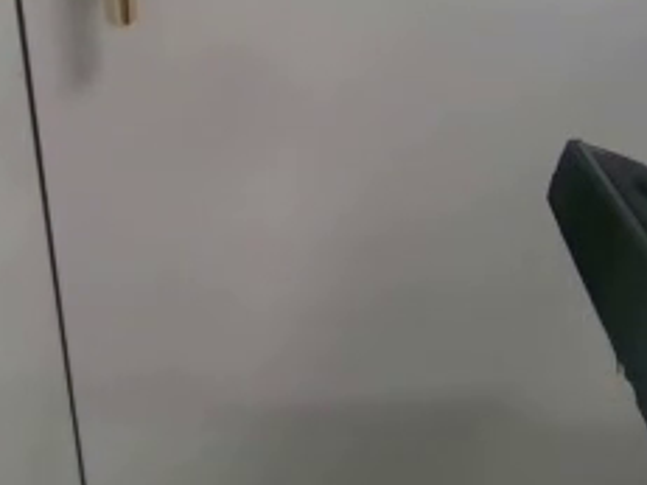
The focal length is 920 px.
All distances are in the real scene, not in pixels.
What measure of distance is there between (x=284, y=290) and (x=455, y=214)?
88 millimetres

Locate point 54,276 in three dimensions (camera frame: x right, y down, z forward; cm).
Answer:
(-12.6, 1.6, 41.3)

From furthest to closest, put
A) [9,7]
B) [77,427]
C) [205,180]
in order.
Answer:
[77,427] → [205,180] → [9,7]

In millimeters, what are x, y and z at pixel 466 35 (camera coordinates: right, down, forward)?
(51, -77, 349)

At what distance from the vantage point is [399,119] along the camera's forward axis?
376 mm

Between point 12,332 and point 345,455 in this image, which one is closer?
point 12,332

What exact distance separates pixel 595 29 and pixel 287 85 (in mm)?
116

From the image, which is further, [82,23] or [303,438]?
[303,438]

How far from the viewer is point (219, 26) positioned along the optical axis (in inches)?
12.87

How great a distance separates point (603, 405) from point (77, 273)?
32.7 centimetres

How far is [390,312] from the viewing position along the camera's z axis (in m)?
0.47

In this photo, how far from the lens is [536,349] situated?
0.52m

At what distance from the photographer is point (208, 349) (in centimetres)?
47.2

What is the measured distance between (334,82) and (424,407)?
9.97 inches

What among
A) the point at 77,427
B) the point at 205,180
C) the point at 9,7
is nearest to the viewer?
the point at 9,7

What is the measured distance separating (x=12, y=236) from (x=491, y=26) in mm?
217

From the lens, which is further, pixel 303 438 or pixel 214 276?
pixel 303 438

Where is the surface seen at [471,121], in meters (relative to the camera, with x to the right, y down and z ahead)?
(0.058, -0.049, 0.384)

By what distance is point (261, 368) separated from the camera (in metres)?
0.49

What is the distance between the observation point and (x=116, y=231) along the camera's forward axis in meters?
0.40

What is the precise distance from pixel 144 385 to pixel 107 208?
14.0cm

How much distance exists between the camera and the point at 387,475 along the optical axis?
604mm

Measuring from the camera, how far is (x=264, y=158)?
37.9cm
